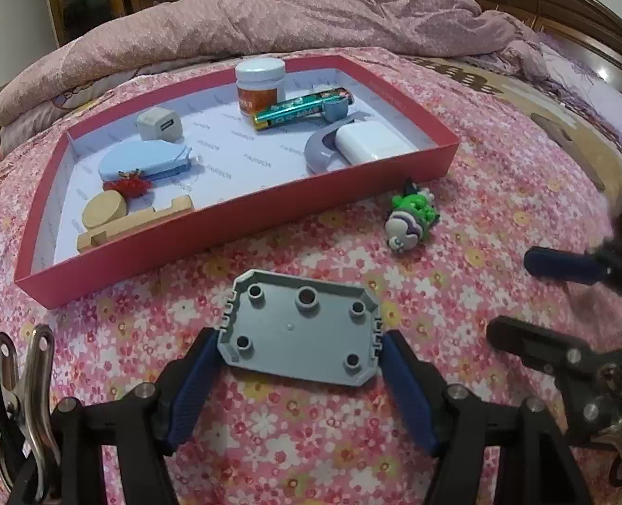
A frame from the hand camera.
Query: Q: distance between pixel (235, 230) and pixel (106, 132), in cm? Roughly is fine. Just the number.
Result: 19
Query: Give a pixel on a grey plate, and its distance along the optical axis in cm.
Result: (299, 331), 12 cm
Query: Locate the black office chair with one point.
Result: No black office chair in this image
